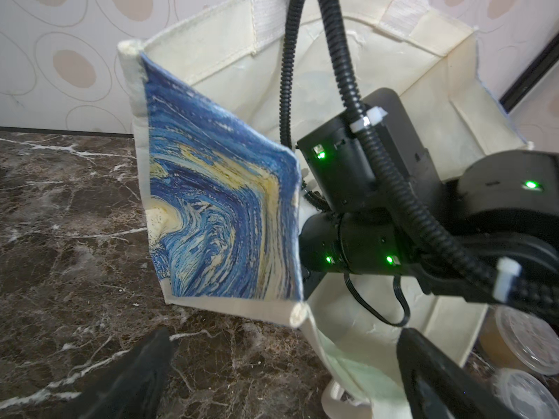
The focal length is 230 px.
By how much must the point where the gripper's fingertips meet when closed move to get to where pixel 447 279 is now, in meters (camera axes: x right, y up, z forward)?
(0.085, 0.017, 0.025)

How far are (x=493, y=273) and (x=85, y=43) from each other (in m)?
0.573

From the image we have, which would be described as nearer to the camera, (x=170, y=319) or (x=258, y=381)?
(x=258, y=381)

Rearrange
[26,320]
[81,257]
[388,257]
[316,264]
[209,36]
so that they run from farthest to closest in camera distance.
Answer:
[81,257] > [26,320] > [316,264] > [388,257] > [209,36]

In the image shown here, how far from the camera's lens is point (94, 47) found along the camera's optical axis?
0.392 metres

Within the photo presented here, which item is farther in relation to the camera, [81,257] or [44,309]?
[81,257]

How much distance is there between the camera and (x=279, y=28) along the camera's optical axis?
6.38 inches

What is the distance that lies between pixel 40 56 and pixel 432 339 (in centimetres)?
64.5

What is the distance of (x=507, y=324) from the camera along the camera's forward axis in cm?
31.2

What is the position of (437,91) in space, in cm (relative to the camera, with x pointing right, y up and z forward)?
(16.5, 11.6, 24.3)

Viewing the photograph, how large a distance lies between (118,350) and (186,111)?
28.2 cm

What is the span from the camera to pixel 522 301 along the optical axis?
9.9 centimetres

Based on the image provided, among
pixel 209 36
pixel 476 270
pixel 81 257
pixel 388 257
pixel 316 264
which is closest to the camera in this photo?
pixel 476 270

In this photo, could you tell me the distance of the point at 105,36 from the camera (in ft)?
1.263

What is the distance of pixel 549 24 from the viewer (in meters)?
0.511

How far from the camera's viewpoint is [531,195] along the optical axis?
105 millimetres

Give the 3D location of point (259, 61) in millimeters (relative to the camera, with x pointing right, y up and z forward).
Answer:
(-14, 101, 171)

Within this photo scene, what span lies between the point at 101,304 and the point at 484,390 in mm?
358

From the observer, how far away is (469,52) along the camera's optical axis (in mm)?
213

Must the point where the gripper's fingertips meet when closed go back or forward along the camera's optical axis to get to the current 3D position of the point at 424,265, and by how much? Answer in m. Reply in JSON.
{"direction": "forward", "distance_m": 0.036}

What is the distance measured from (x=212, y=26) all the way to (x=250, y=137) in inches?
3.29

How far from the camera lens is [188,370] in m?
0.265

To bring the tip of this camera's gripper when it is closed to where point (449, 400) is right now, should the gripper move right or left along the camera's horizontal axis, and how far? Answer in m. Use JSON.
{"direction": "right", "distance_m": 0.048}

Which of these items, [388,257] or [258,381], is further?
[258,381]

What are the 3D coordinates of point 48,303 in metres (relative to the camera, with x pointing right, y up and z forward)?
(-0.271, -0.103, 0.278)

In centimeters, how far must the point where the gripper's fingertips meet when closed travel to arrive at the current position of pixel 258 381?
22.3

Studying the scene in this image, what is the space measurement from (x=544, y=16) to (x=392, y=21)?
23.03 inches
